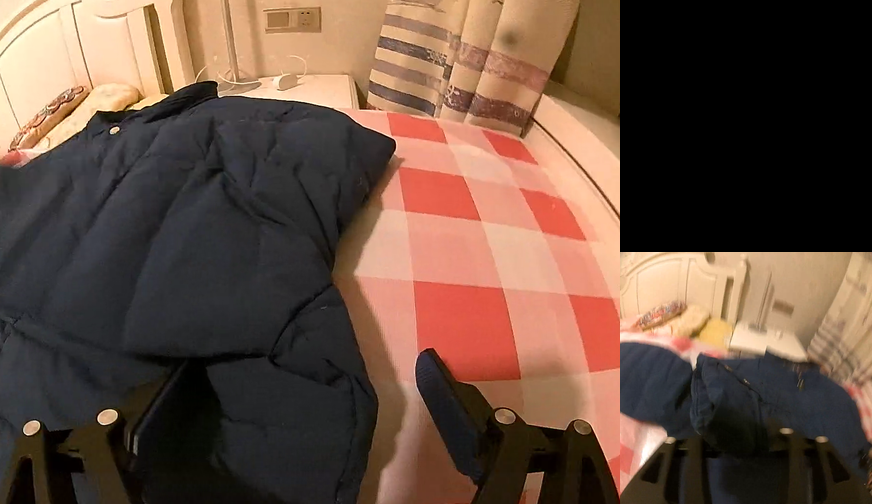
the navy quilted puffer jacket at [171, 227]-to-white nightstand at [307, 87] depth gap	0.636 metres.
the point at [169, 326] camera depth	0.104 metres.
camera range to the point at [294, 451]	0.086 metres.
